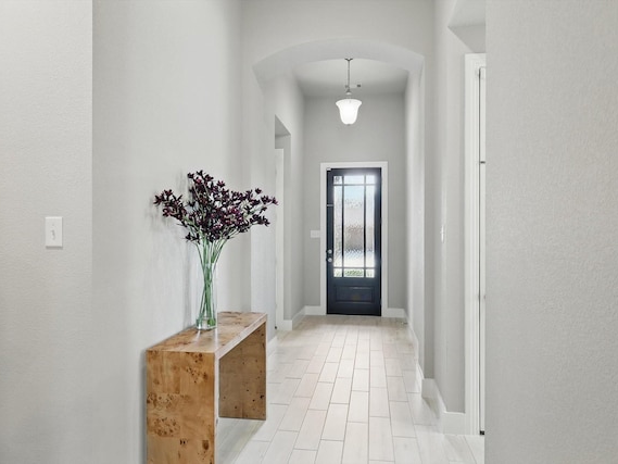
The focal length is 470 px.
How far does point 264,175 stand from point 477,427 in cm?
254

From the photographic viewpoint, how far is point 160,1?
2.31 meters

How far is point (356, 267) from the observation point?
6734 millimetres

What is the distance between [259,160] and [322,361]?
1.95 meters

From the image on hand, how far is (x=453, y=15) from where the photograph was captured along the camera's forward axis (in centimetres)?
269

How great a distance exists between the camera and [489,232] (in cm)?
179

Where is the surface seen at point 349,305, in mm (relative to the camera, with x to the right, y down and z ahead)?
(579, 1065, 6769)

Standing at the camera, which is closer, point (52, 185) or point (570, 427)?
point (570, 427)

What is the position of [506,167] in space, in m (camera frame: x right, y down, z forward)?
(0.65, -0.21, 1.55)

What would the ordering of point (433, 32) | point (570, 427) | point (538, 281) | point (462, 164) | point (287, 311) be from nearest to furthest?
point (570, 427) → point (538, 281) → point (462, 164) → point (433, 32) → point (287, 311)

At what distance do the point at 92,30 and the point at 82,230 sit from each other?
75 cm

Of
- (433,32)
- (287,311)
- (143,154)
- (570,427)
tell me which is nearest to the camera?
(570,427)

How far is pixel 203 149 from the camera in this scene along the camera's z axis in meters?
2.86

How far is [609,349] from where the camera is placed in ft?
2.96

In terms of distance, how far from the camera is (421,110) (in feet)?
12.0

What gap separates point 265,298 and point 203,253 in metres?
1.87

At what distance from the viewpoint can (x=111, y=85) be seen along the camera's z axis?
187 centimetres

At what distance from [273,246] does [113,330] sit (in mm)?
2837

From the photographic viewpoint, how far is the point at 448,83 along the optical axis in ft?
9.37

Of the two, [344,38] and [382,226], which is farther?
[382,226]

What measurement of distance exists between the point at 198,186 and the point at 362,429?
5.77ft

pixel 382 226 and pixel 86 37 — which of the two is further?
pixel 382 226

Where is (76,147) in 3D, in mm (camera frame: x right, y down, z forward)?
(-867, -316, 1755)
